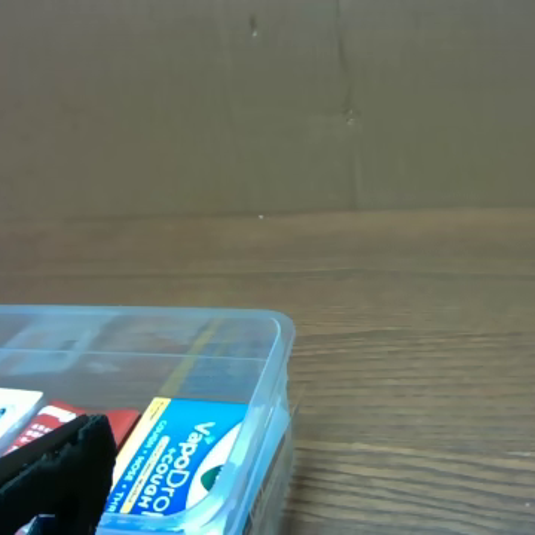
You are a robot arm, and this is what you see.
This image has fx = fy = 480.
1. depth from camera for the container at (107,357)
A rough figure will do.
31 cm
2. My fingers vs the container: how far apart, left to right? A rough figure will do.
left 15 cm
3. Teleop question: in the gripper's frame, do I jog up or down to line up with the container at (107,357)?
down
